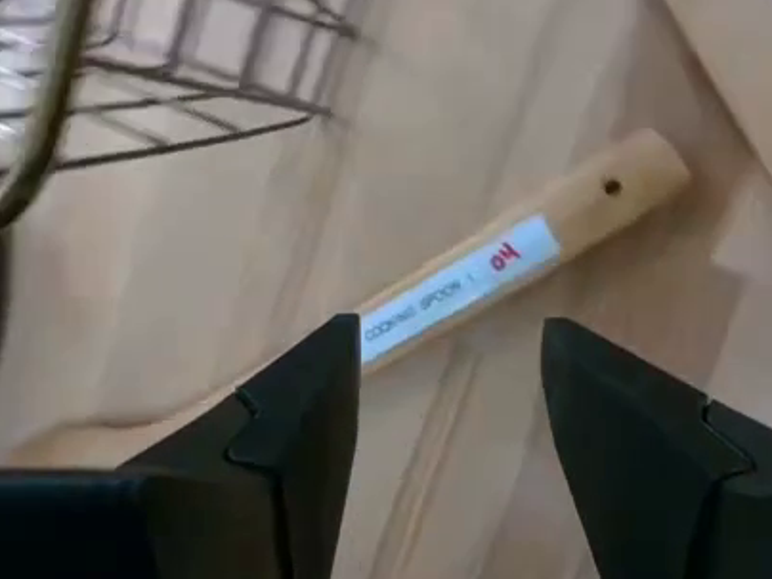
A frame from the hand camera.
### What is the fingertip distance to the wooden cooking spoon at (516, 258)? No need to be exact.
3in

